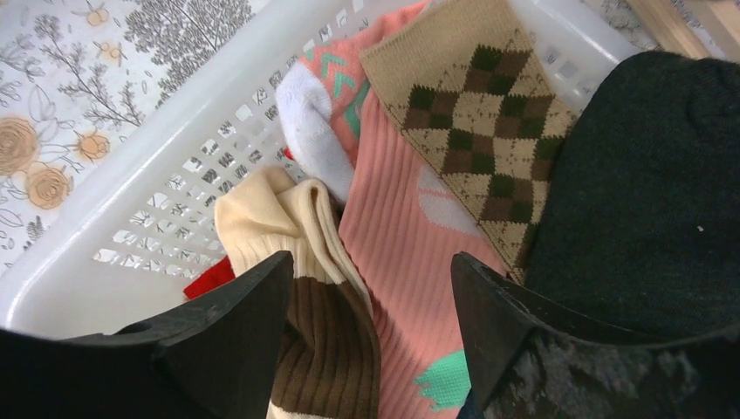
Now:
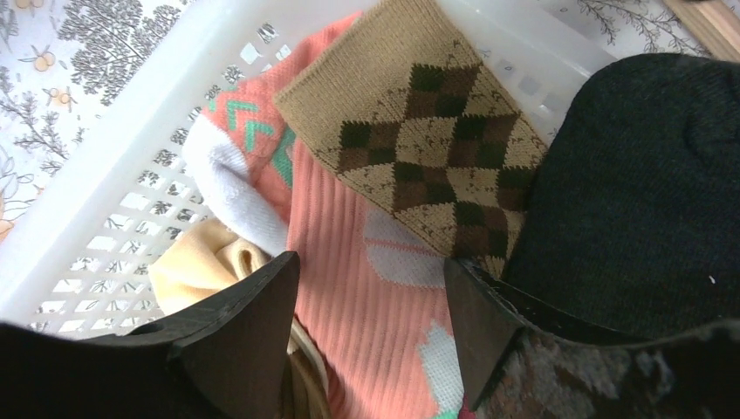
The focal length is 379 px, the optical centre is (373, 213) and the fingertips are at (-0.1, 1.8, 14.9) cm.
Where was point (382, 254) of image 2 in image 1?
[433, 202]
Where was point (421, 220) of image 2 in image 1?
[462, 185]
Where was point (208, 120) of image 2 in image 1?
[306, 67]
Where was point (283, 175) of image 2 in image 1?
[351, 127]
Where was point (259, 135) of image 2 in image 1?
[344, 86]
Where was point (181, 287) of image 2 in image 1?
[243, 222]
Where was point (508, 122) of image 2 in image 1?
[545, 102]
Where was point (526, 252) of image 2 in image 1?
[553, 216]
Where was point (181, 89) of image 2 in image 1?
[284, 39]
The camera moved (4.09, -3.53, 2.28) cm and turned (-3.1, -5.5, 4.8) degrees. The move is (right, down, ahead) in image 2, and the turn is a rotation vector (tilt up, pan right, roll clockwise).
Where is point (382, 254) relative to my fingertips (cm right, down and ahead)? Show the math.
Same point in image 1: (433, 202)
Lens distortion: small
With the camera's turn undone = (433, 202) rotated by (3.1, 5.5, -4.8) degrees = (469, 174)
Parallax in x = 469 − 382 = 87 px
Pixels from centre = 469 − 373 = 96 px
Depth = (focal length × move right − pixels from centre × move ahead) / parallax = (379 × 4.09 − 96 × 2.28) / 87 = (1550.11 − 218.88) / 87 = 1331.23 / 87 = 15.3 cm
Right of the camera = (x − centre x) × depth / focal length = (382 − 373) × 15.3 / 379 = 0.4 cm
Down from the camera = (y − centre y) × depth / focal length = (254 − 213) × 15.3 / 379 = 1.7 cm
From the fingertips = (right, down, depth) − fingertips = (0.4, 1.7, 15.3) − (-0.1, 1.8, 14.9) = (0.5, -0.1, 0.4) cm
Would closing now pinch that exact spot? yes
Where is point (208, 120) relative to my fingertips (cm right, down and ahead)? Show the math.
Same point in image 1: (306, 67)
Lens distortion: small
With the camera's turn undone = (306, 67) rotated by (3.1, 5.5, -4.8) degrees = (329, 50)
Parallax in x = 329 − 208 = 121 px
Pixels from centre = 329 − 373 = -44 px
Depth = (focal length × move right − pixels from centre × move ahead) / parallax = (379 × 4.09 − (-44) × 2.28) / 121 = (1550.11 − (-100.32)) / 121 = 1650.43 / 121 = 13.6 cm
Right of the camera = (x − centre x) × depth / focal length = (208 − 373) × 13.6 / 379 = -5.9 cm
Down from the camera = (y − centre y) × depth / focal length = (120 − 213) × 13.6 / 379 = -3.3 cm
From the fingertips = (right, down, depth) − fingertips = (-5.9, -3.3, 13.6) − (-0.1, 1.8, 14.9) = (-5.8, -5.1, -1.3) cm
Would closing now pinch that exact spot? no
